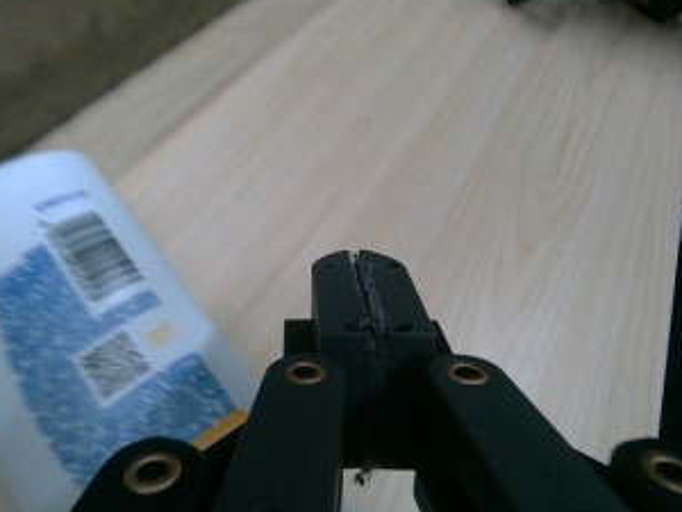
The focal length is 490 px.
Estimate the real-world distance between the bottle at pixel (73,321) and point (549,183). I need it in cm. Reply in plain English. Going straight from the bottle at pixel (73,321) to point (549,183) covers 22.0 centimetres.
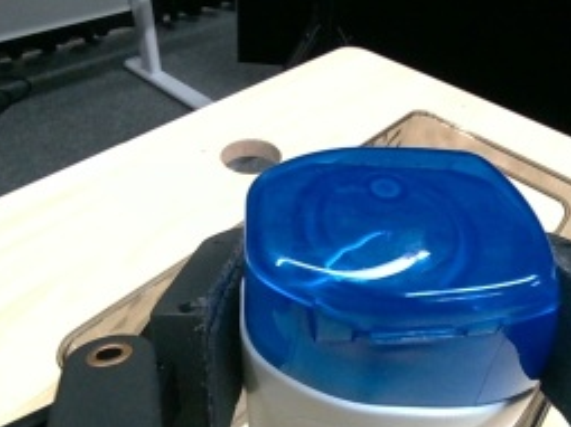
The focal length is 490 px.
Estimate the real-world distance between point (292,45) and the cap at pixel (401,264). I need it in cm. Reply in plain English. Going straight from point (292,45) to the cap at pixel (401,264) covers 161.5 centimetres.
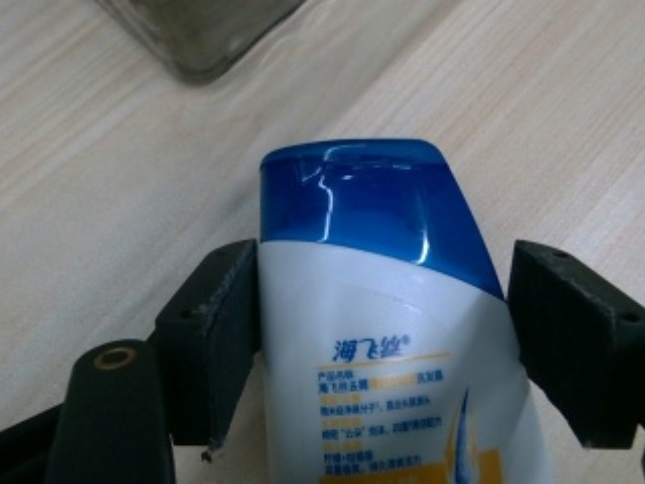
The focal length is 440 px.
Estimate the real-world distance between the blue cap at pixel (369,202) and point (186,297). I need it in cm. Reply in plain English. Going straight from the blue cap at pixel (369,202) to point (186,297) covers 3.6 centimetres.
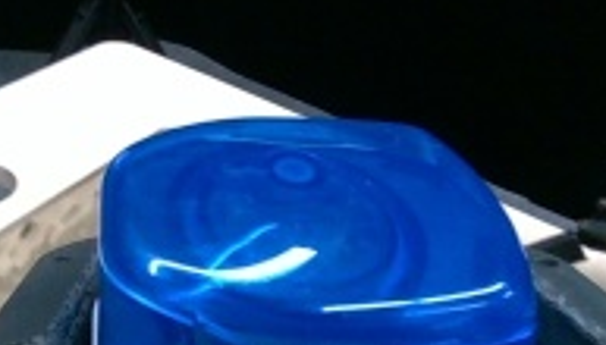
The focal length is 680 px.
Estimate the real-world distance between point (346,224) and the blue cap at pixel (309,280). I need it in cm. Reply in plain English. Going straight from point (346,224) to the blue cap at pixel (309,280) covers 1.1 centimetres.
